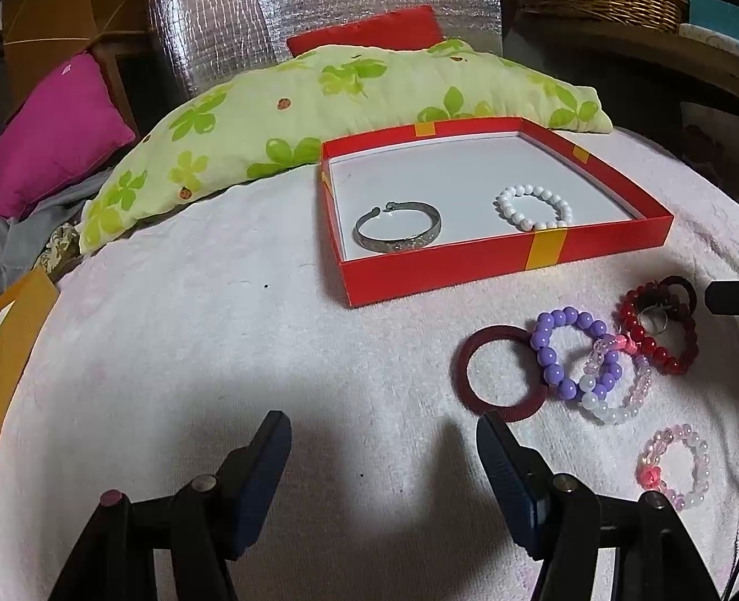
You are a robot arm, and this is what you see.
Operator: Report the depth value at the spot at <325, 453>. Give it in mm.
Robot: 138 mm
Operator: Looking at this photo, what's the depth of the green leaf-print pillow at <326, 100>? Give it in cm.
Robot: 38.4 cm
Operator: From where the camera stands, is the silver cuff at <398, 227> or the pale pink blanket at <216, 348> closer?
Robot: the pale pink blanket
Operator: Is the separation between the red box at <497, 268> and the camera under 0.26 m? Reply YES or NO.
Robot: YES
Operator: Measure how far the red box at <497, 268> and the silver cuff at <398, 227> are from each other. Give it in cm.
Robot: 8.5 cm
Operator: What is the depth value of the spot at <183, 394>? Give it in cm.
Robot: 17.2 cm
